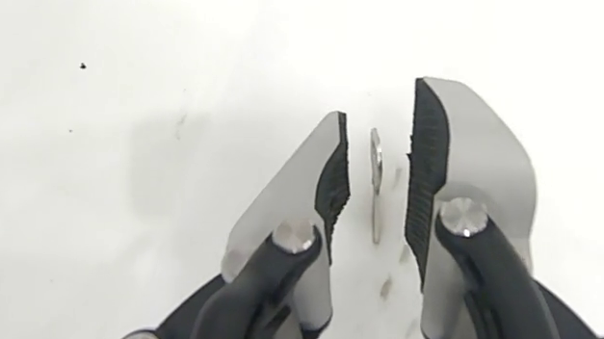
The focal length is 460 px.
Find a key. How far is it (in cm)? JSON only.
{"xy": [377, 187], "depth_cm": 14.9}
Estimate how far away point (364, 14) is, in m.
0.15
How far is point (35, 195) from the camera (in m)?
0.15
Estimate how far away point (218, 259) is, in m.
0.15
